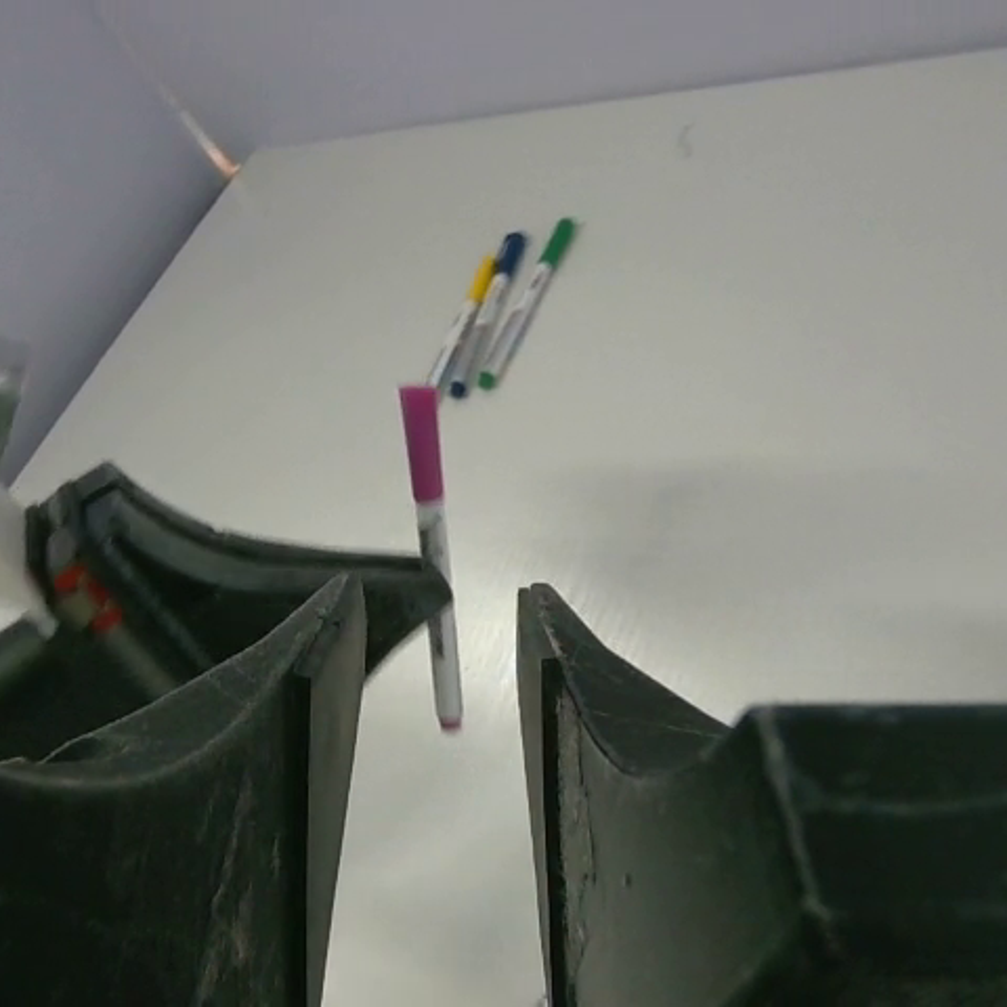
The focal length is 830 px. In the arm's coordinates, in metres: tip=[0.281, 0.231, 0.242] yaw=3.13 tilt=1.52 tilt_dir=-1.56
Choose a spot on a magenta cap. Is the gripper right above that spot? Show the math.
Magenta cap: pixel (418, 397)
Where the gripper would land: (719, 864)
Offset right in the picture ≈ -0.041 m
Offset up in the picture ≈ 0.110 m
Picture right, in the arm's axes = (cos(yaw), sin(yaw)) = (cos(3.13), sin(3.13)) = (-1.000, 0.012)
Picture up, in the arm's axes = (-sin(yaw), cos(yaw)) = (-0.012, -1.000)
Move = offset right × picture right + offset up × picture up = -0.041 × (-1.000, 0.012) + 0.110 × (-0.012, -1.000) = (0.040, -0.110) m
Goal = tip + move = (0.281, 0.231) + (0.040, -0.110) = (0.321, 0.121) m
Length of the move = √(0.040² + (-0.110)²) = 0.117 m
Lined up (within 0.02 m)? 0.117 ≥ 0.02, so no
